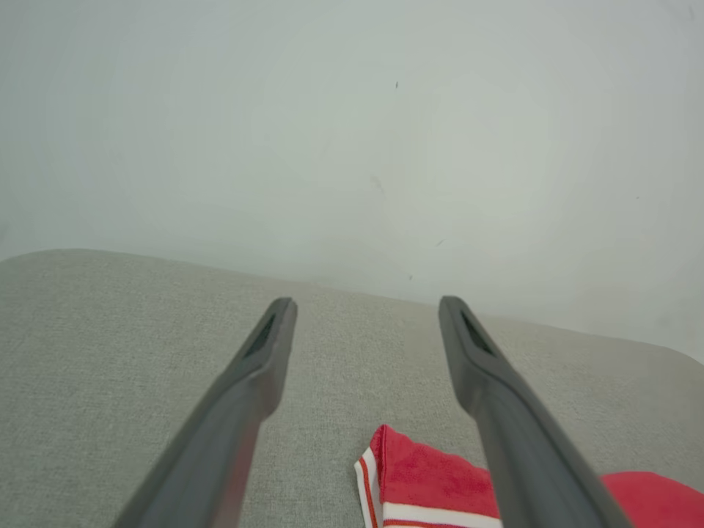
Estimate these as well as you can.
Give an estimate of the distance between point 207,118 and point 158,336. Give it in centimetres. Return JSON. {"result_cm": 41.0}
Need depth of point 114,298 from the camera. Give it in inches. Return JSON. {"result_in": 13.3}
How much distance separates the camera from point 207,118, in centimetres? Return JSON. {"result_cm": 58.2}
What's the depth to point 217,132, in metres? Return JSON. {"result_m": 0.593}
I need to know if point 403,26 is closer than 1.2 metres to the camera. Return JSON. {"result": true}
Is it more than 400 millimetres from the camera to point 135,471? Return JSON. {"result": false}
